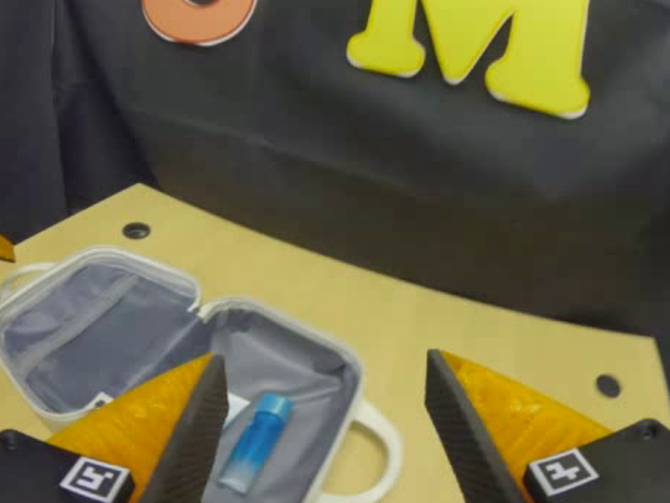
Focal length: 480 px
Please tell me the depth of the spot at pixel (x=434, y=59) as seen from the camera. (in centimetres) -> It's about 60.6 cm away.
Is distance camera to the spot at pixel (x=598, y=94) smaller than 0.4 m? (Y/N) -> N
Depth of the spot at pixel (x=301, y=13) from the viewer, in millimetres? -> About 617 mm from the camera.
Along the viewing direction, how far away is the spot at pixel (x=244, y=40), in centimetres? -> The camera is 66.2 cm from the spot at pixel (x=244, y=40).
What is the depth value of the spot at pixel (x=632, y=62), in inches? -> About 20.0 in.
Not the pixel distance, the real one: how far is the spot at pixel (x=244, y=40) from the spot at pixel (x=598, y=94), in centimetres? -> That's roughly 52.9 cm.
